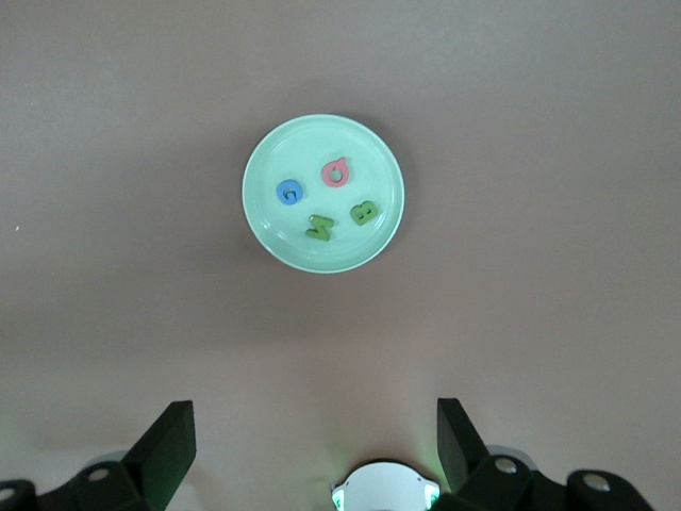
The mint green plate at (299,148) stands 2.0cm high.
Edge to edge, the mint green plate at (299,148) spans 19.7cm.
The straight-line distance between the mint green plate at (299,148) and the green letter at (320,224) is 9.8cm.
